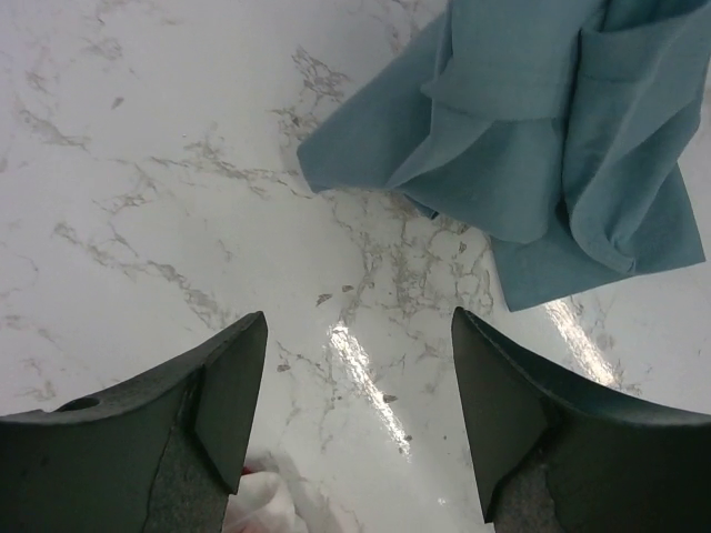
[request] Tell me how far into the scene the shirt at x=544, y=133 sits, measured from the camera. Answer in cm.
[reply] 25.1
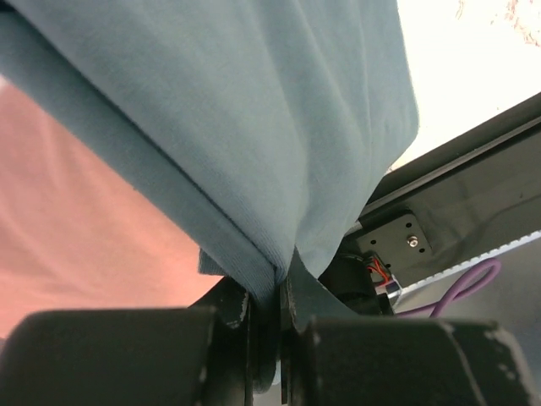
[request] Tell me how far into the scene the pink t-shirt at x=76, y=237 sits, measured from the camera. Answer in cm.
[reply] 26.4
